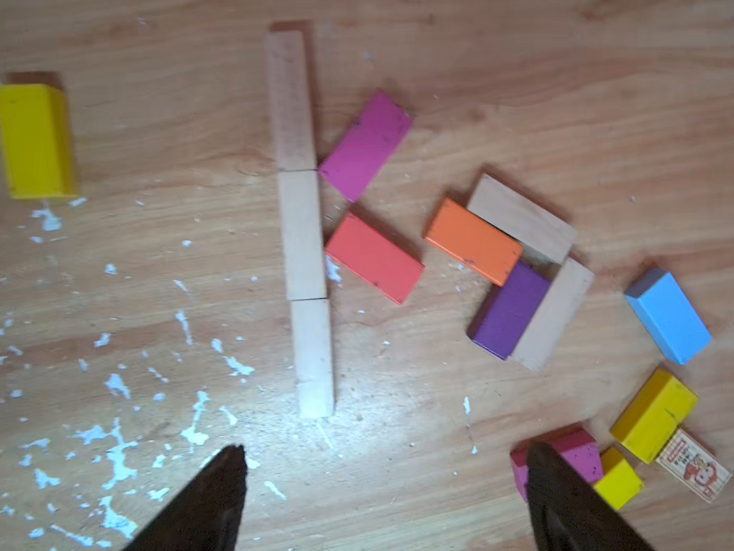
Question: The yellow block at [27, 105], left of the hand or right of it?
Answer: left

Question: The purple block at [375, 135], left of the hand or right of it?
Answer: left

Question: The orange wooden block at [460, 234], left of the hand or right of it?
Answer: right

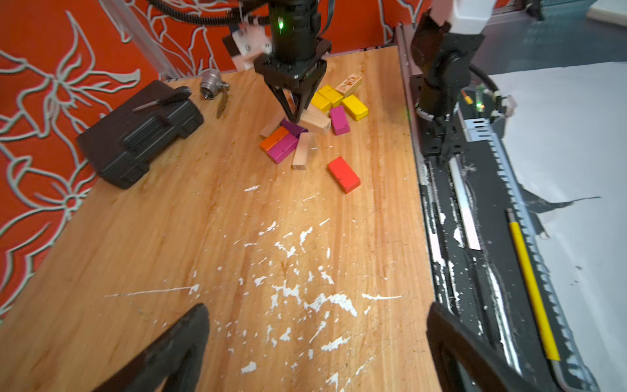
Question: The plain block at [338, 115], left of the hand or right of it?
Answer: right

Question: The red block at [349, 181], left of the hand or right of it?
Answer: right

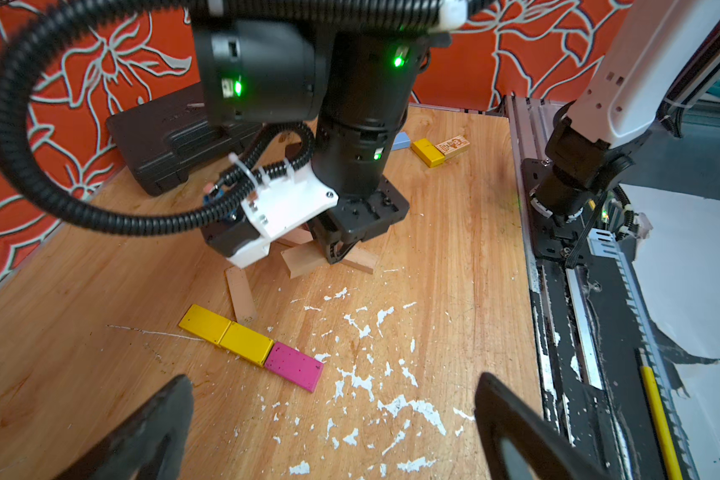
Question: The purple block at [288, 363], left of the hand or right of it?
Answer: left

Question: The wood block at [251, 345], left of the hand or right of it?
Answer: left

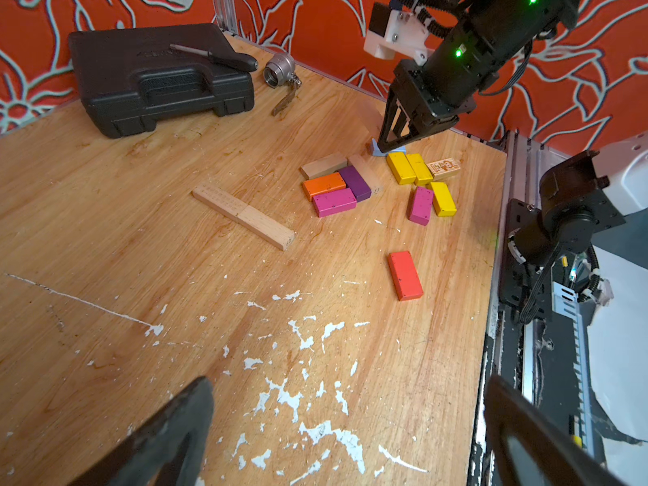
Question: The red block at [401, 264], left of the hand or right of it?
Answer: right

Question: The plain block at [337, 201], left of the hand or right of it?
Answer: left

